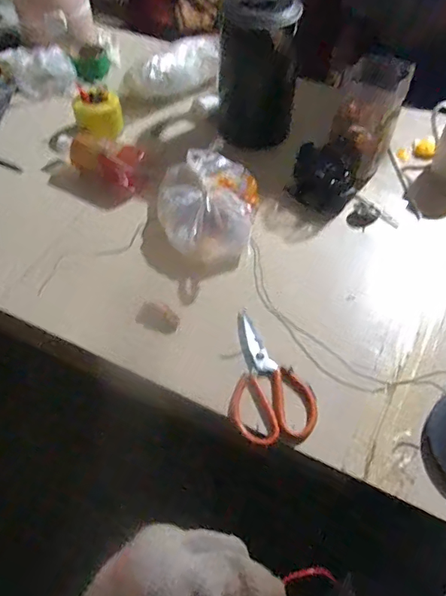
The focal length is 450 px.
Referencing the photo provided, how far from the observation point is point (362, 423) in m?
0.582

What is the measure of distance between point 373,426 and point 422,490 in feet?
0.288

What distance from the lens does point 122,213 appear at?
2.579 ft

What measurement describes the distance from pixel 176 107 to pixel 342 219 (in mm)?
427

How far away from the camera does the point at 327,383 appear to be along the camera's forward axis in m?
0.617

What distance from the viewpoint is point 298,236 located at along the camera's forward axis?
2.474ft

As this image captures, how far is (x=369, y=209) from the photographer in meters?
0.780

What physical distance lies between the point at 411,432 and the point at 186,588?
1.402 ft

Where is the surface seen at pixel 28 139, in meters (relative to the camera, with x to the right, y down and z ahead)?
(-0.386, -0.314, 0.897)

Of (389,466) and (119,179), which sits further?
(119,179)

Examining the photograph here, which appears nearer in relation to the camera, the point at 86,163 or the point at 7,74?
the point at 86,163

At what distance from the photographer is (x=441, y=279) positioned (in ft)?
2.292

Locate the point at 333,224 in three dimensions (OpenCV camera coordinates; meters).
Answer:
(0.187, -0.125, 0.768)

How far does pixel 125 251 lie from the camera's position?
74.1 centimetres

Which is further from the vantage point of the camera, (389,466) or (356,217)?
(356,217)

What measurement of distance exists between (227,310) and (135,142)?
45.1cm

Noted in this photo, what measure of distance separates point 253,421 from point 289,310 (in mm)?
182

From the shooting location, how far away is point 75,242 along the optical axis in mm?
759

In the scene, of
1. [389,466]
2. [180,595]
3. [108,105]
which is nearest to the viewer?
[180,595]

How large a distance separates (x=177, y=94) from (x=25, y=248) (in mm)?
446

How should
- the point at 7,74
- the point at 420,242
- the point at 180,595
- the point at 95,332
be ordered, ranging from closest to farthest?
1. the point at 180,595
2. the point at 95,332
3. the point at 420,242
4. the point at 7,74

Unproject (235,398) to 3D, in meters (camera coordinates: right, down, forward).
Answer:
(0.017, 0.131, 0.595)

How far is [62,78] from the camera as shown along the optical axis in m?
0.977
